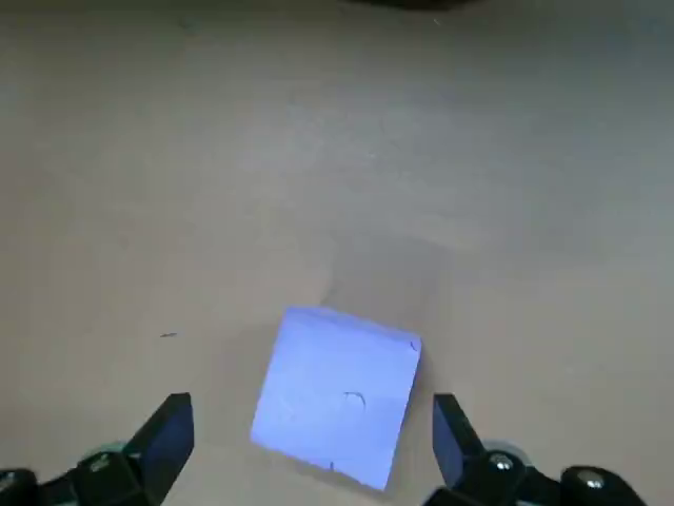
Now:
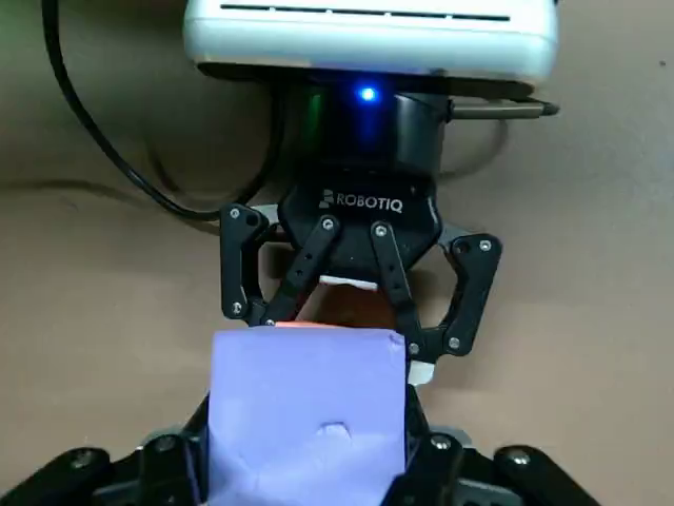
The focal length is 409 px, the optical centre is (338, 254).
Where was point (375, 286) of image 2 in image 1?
moved
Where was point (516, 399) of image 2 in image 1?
[649, 266]
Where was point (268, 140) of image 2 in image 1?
out of view
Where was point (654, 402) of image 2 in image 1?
out of view
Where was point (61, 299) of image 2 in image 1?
[170, 119]
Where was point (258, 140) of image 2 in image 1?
out of view
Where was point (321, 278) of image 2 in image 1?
moved
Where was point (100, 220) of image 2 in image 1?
[218, 45]
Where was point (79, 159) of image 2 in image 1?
out of view
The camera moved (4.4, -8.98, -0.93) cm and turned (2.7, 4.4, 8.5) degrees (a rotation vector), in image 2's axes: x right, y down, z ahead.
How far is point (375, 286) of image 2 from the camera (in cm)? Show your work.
In image 1: it moved, so can't triangulate
Estimated depth ≈ 17.8 cm
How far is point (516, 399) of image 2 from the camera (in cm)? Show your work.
In image 1: (649, 266)
Lens distortion: small
With the camera's turn undone = (649, 266) rotated by (-2.7, -4.4, -8.5) degrees = (602, 243)
Parallax in y = 243 - 399 = -156 px
Pixels from centre = 243 - 254 = -11 px
Depth = (focal length × move down - pixels from centre × move ahead) / parallax = (409 × (-8.98) - (-11) × (-0.93)) / (-156) = (-3672.82 - 10.23) / (-156) = -3683.05 / (-156) = 23.6 cm
